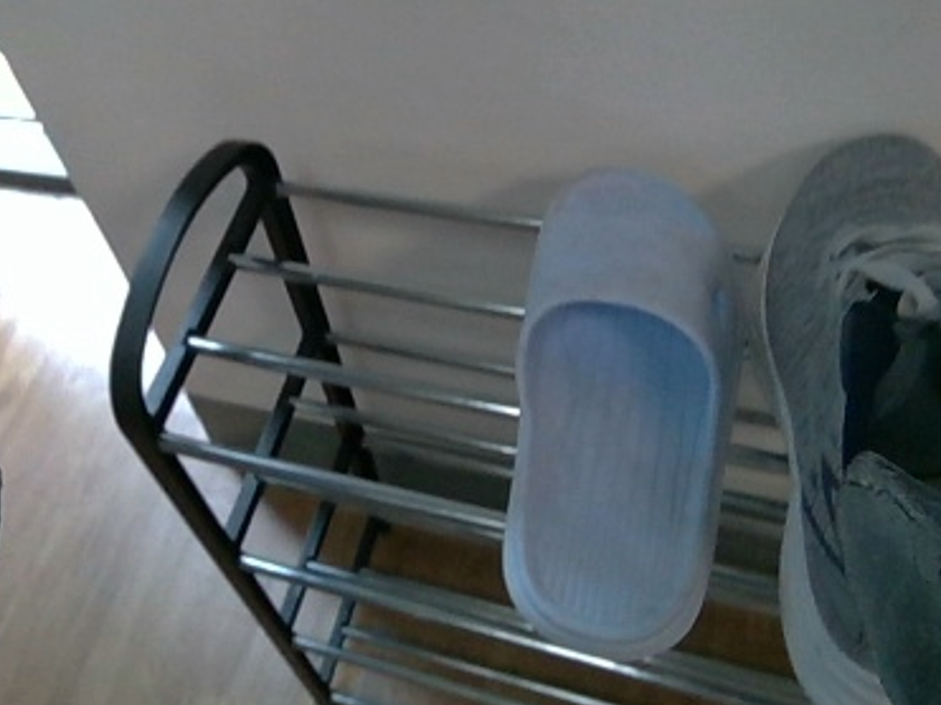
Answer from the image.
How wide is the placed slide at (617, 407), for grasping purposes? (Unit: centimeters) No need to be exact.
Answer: 9 centimeters
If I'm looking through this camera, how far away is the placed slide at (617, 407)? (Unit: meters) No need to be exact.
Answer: 0.45 meters
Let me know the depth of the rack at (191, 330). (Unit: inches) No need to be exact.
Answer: 21 inches
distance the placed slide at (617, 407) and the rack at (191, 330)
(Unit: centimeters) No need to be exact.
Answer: 22 centimeters
